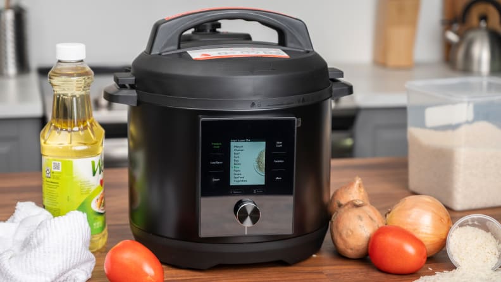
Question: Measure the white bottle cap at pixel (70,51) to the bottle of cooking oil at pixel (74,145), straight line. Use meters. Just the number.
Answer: 0.13

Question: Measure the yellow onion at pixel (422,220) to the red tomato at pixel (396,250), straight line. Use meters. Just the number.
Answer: 0.07

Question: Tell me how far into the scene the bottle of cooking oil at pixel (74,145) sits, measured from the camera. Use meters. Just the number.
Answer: 1.34

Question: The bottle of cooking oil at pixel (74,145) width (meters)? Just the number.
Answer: 0.08

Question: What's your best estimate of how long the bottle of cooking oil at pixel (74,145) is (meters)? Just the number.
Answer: 0.27

